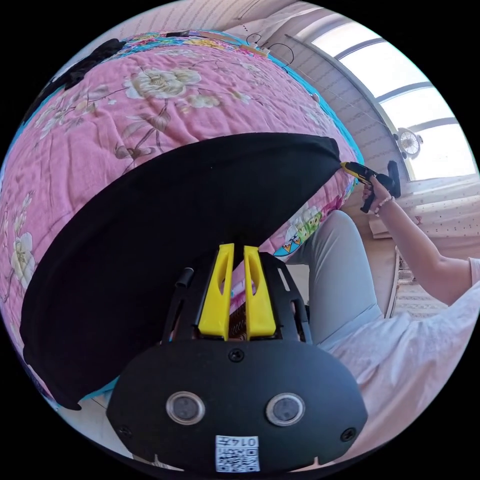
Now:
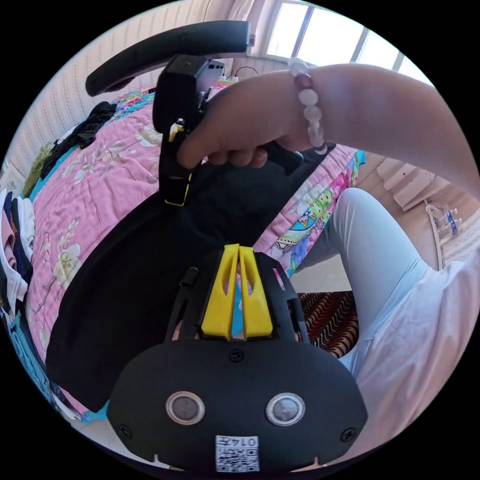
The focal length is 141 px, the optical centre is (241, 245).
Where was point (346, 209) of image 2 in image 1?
[327, 234]
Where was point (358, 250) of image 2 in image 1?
[325, 279]
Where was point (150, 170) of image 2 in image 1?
[123, 135]
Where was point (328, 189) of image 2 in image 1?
[320, 212]
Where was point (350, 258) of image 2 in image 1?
[317, 281]
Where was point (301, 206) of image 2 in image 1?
[290, 230]
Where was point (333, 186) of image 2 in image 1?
[325, 209]
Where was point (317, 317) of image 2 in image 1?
hidden
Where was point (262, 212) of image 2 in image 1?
[251, 236]
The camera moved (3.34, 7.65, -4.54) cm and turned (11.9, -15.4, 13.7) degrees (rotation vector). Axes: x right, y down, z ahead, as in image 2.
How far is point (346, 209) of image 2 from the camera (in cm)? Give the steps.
Same point in image 1: (327, 234)
Lens distortion: too large to triangulate
Depth by eye ≈ 36.2 cm
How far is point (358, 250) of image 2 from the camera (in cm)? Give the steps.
Same point in image 1: (325, 279)
Lens distortion: too large to triangulate
Depth by eye ≈ 29.9 cm
